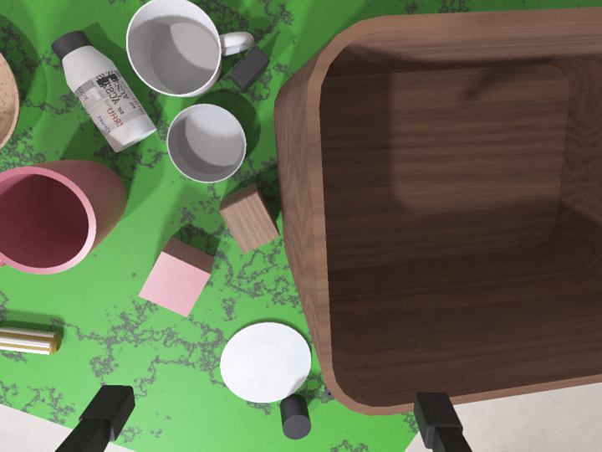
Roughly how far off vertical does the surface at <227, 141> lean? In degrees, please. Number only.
90
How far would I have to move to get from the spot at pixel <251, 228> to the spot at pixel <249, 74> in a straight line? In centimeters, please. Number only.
13
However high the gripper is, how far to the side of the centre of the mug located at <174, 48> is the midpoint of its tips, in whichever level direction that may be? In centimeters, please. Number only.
16
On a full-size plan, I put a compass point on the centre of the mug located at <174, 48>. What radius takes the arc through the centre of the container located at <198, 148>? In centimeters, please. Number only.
8
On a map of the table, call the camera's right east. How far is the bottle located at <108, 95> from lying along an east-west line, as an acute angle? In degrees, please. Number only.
60
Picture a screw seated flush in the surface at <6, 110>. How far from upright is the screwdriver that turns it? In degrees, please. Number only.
0
